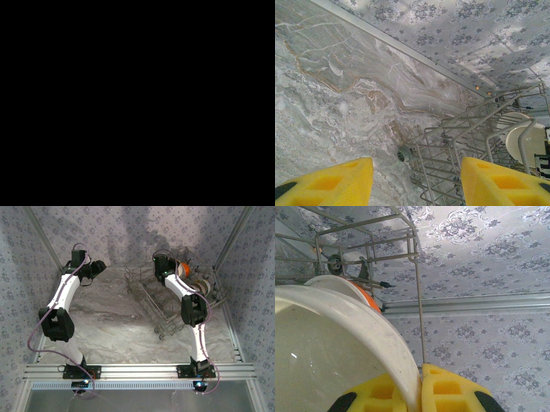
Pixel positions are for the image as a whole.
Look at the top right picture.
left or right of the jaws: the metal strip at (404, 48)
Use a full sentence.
Relative to the end effector, the metal strip at (404, 48) falls on the left.
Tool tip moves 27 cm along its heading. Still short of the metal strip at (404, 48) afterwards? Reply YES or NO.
YES
